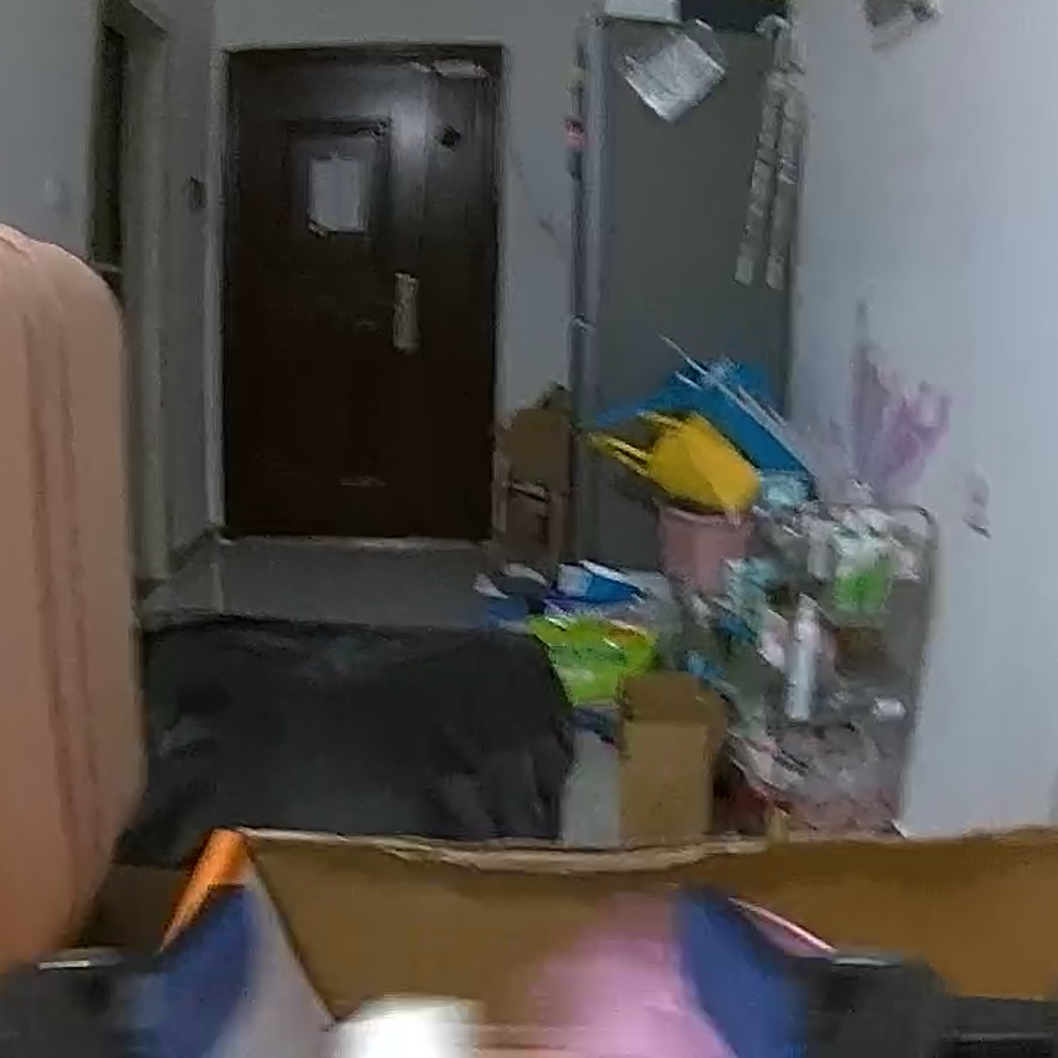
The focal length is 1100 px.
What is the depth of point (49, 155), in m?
2.655
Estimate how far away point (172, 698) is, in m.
1.137
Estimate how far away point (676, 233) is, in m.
2.671
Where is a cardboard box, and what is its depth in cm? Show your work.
Pixel: (670, 720)
Edge pixels: (621, 757), (718, 757)
Apparent size = 718 - 621 = 97 px
Real size ≈ 17.9 cm
Depth = focal length · real size / apparent size = 1100 · 17.9 / 97 = 203.0 cm
